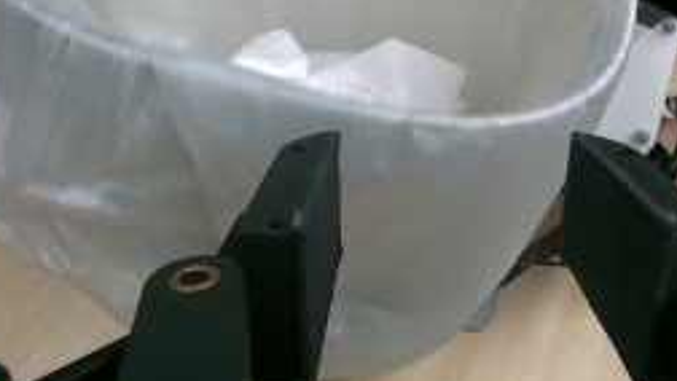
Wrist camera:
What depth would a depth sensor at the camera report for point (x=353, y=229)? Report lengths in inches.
Point (x=353, y=229) sits about 6.5 in away.
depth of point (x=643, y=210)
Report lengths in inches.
2.9 in.
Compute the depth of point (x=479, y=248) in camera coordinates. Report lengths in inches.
Looks like 7.1 in.
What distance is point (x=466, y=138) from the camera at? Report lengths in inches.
Roughly 5.6 in from the viewpoint.
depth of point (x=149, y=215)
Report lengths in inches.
7.1 in.
